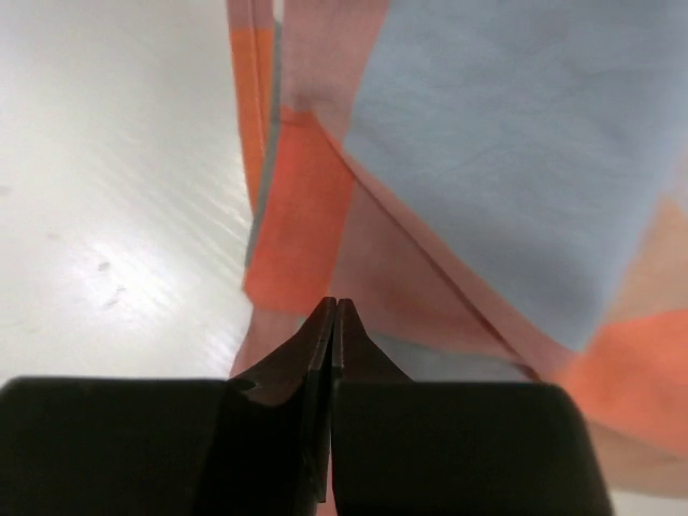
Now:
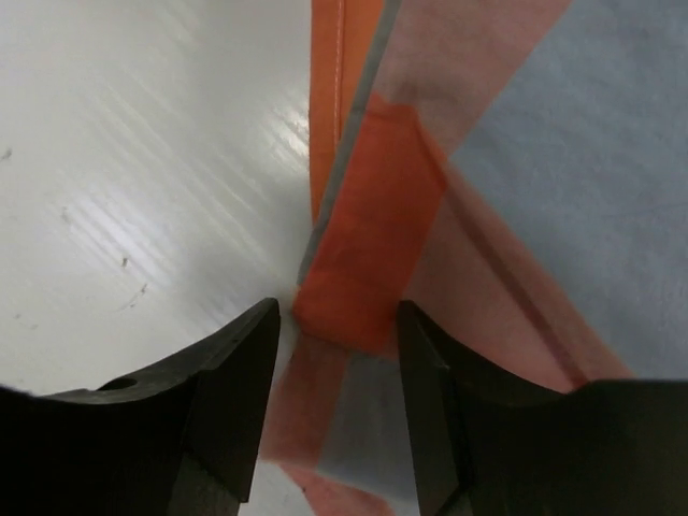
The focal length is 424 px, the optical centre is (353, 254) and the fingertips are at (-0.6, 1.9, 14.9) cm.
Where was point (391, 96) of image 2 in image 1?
[294, 106]
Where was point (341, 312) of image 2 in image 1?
[283, 285]
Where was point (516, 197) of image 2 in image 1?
[392, 166]
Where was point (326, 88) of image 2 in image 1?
[249, 107]
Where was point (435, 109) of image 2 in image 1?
[324, 110]
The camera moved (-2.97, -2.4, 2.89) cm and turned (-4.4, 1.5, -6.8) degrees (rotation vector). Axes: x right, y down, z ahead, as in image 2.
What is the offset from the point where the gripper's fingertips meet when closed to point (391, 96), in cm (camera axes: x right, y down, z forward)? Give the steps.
Match in image 1: (294, 106)
Lens distortion: small
Without the rotation = (294, 106) rotated by (4.4, -1.5, 6.8) degrees = (301, 61)
Disparity in x = 301 − 391 = -90 px
Pixels from centre = 301 − 353 = -52 px
Depth = (focal length × move right − pixels from centre × move ahead) ÷ disparity = (424 × (-2.97) − (-52) × 2.89) ÷ (-90) = (-1259.28 − (-150.28)) ÷ (-90) = -1109 ÷ (-90) = 12.3 cm
Right of the camera = (x − centre x) × depth ÷ focal length = (391 − 353) × 12.3 ÷ 424 = 1.1 cm
Down from the camera = (y − centre y) × depth ÷ focal length = (96 − 254) × 12.3 ÷ 424 = -4.6 cm
Offset = (right, down, depth) − fingertips = (1.1, -4.6, 12.3) − (-0.6, 1.9, 14.9) = (1.7, -6.5, -2.6) cm
Between the fingers? no
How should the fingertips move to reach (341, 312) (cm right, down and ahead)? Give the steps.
Match in image 1: (283, 285)
Lens distortion: small
Without the rotation = (283, 285) rotated by (4.4, -1.5, 6.8) degrees = (270, 243)
Disparity in x = 270 − 341 = -71 px
Pixels from centre = 270 − 353 = -83 px
Depth = (focal length × move right − pixels from centre × move ahead) ÷ disparity = (424 × (-2.97) − (-83) × 2.89) ÷ (-71) = (-1259.28 − (-239.87)) ÷ (-71) = -1019.41 ÷ (-71) = 14.4 cm
Right of the camera = (x − centre x) × depth ÷ focal length = (341 − 353) × 14.4 ÷ 424 = -0.4 cm
Down from the camera = (y − centre y) × depth ÷ focal length = (312 − 254) × 14.4 ÷ 424 = 2.0 cm
Offset = (right, down, depth) − fingertips = (-0.4, 2.0, 14.4) − (-0.6, 1.9, 14.9) = (0.2, 0.1, -0.5) cm
Between the fingers? yes
